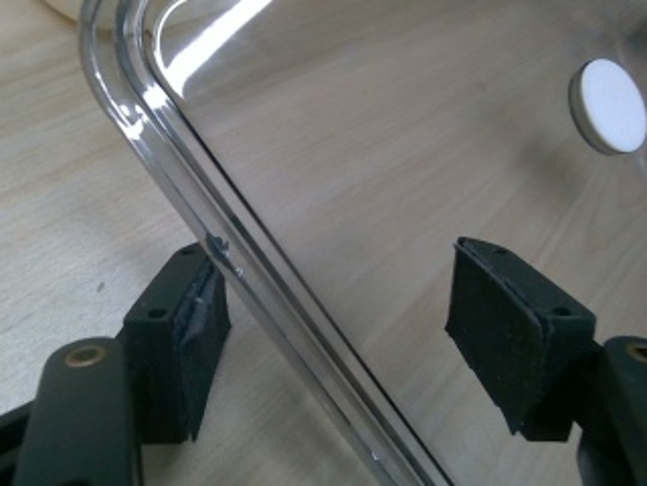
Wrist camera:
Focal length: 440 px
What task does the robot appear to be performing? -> Positioning to grip a clear plastic edge
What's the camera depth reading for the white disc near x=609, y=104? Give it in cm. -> approximately 23.2 centimetres
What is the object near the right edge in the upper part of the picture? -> A round, white, disc-like object
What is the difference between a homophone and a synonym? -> A homophone sounds the same as another word but differs in meaning, whereas a synonym has the same or nearly the same meaning as another word.
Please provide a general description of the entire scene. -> Two dark gripper fingers reach in from the lower left and lower right over a light wood-grain surface. A transparent plastic object with a rounded corner and a raised rim runs diagonally between them. A round white object is visible near the upper right.
